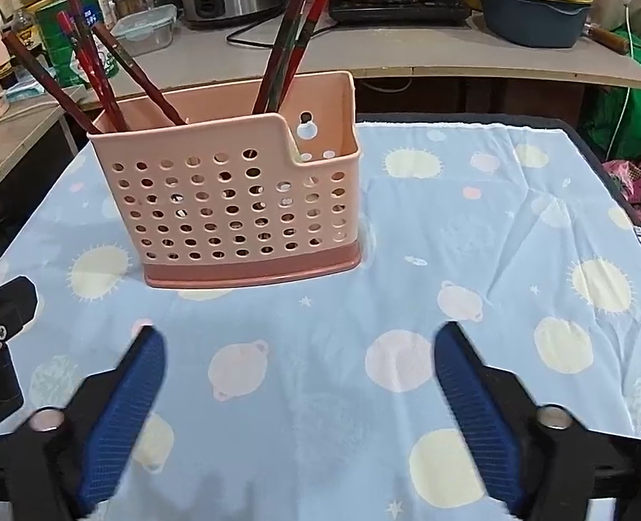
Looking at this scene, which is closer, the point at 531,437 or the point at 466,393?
the point at 531,437

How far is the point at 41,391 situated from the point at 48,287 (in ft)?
0.370

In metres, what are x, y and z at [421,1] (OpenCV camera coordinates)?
(0.204, -0.499, 0.712)

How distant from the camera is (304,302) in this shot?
0.329 m

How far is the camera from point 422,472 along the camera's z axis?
0.760 ft

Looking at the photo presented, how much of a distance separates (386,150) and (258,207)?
22.2 centimetres

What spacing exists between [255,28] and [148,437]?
0.809 m

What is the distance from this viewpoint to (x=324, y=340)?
304 millimetres

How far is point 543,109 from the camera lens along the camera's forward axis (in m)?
0.725

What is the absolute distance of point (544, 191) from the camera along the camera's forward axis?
1.322ft

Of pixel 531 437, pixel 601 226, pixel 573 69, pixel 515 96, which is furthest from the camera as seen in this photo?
pixel 515 96

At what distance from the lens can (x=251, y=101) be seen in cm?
30.3

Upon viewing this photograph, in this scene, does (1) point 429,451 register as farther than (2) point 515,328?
No

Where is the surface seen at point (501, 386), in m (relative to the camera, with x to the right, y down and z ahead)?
(0.038, 0.027, 0.082)

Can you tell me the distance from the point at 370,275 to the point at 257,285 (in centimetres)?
9.1

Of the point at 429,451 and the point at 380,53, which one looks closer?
the point at 429,451

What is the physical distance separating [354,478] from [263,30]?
0.822 m

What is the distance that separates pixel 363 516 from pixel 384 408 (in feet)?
0.238

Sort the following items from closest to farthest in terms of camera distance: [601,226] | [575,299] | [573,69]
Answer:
[575,299] < [601,226] < [573,69]

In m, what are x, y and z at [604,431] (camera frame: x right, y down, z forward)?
(0.191, 0.119, 0.227)

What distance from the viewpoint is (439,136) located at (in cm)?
48.4

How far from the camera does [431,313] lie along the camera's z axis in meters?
0.310

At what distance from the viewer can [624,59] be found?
2.032ft
